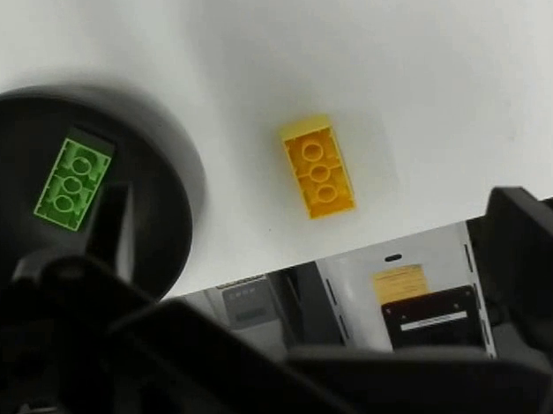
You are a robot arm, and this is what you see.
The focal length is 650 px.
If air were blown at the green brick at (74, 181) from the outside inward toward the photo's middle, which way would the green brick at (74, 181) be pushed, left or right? right
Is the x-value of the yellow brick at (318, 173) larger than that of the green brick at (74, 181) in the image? yes
